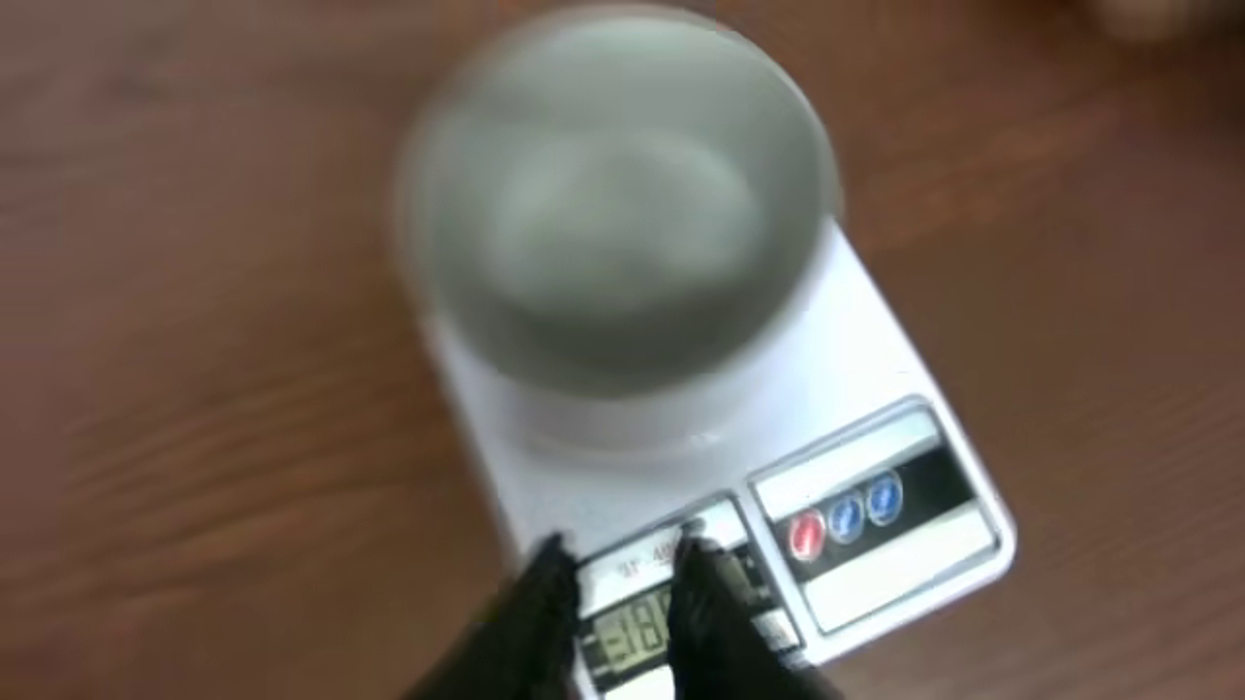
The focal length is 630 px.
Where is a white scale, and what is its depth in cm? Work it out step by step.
Position in the image: (806, 454)
Edges: (506, 537), (926, 372)
Apparent span = sqrt((926 - 506)**2 + (537 - 372)**2) = 451 px
Real span ~ 15.4 cm
Distance = focal length * real span / apparent span = 630 * 15.4 / 451 = 21.5 cm
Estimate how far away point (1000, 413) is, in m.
0.231
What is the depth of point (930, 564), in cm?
20.5
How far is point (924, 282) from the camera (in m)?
0.247
